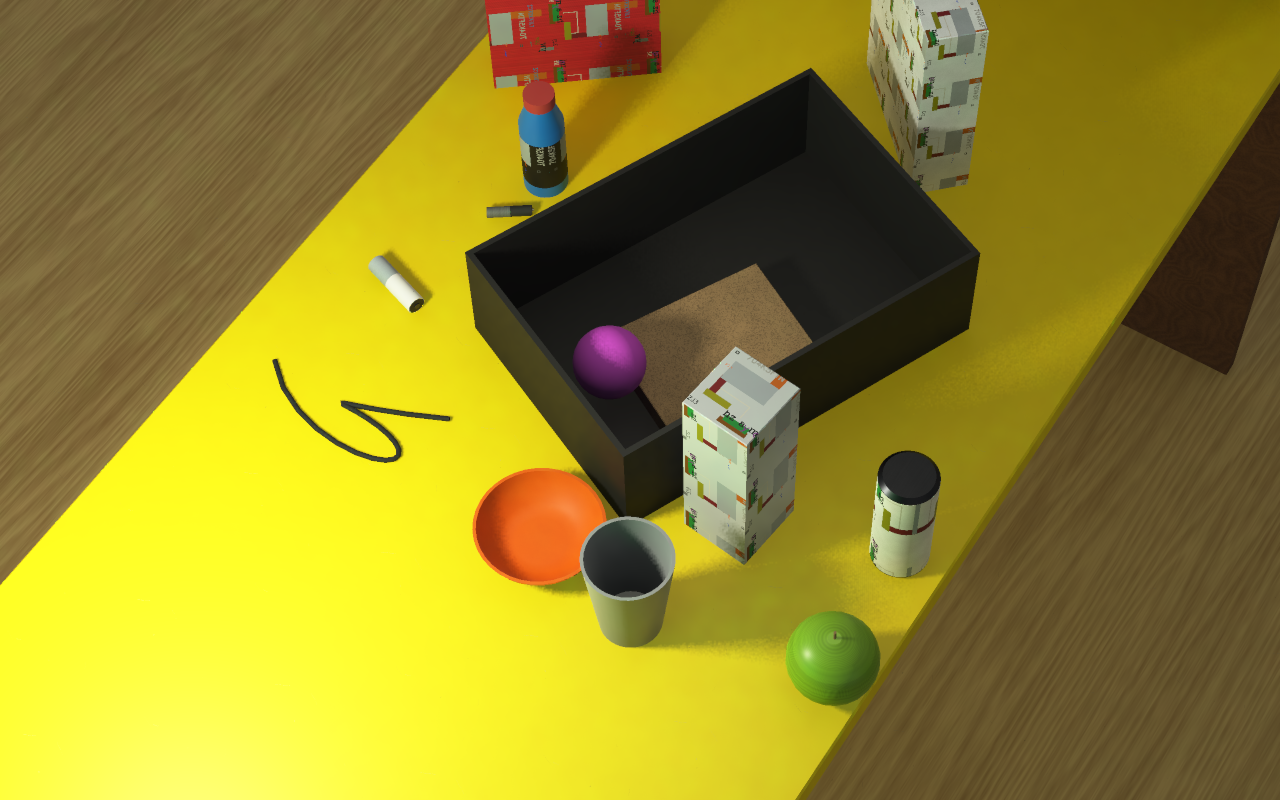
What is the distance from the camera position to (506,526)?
7.383 ft

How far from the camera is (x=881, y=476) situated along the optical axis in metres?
2.121

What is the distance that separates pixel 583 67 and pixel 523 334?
392 millimetres

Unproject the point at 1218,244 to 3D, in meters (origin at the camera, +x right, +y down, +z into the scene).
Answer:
(0.684, -0.184, 2.997)

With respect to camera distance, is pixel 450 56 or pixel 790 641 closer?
pixel 790 641

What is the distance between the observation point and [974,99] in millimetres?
2341

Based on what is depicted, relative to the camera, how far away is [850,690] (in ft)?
6.918

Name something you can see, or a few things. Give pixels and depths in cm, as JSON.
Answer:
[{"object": "cup", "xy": [628, 572], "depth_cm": 219.2}, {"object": "battery", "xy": [396, 284], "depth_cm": 238.1}]

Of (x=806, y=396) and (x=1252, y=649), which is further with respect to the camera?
(x=1252, y=649)

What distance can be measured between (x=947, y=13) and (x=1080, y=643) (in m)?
0.980

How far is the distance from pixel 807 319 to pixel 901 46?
0.883 feet

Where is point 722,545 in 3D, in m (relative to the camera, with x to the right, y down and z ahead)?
(0.073, 0.128, 2.231)

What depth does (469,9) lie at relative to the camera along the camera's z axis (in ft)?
11.600

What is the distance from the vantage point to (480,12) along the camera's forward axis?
139.06 inches

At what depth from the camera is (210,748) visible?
2147 mm

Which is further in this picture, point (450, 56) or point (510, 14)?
point (450, 56)

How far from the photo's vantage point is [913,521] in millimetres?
2133

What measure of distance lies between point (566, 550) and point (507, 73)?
21.11 inches
